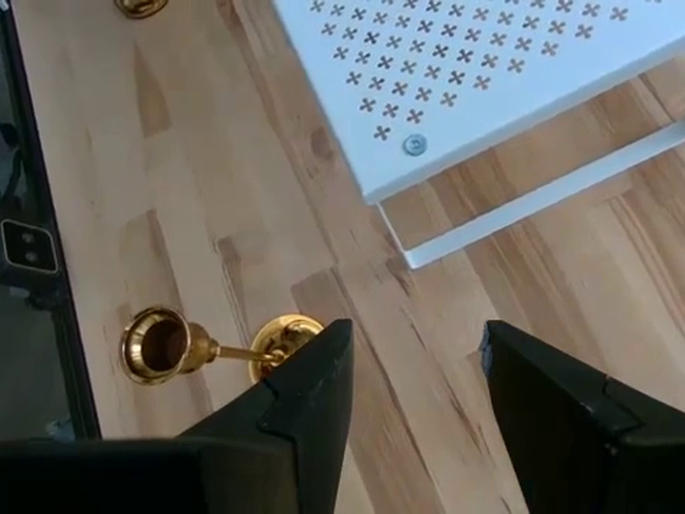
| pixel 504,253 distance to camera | 12.9 in. |
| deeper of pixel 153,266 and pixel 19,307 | Pixel 19,307. |
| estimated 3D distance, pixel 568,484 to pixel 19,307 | 67.5 in. |
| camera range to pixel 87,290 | 16.4 in. |
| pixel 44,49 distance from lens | 20.2 in. |
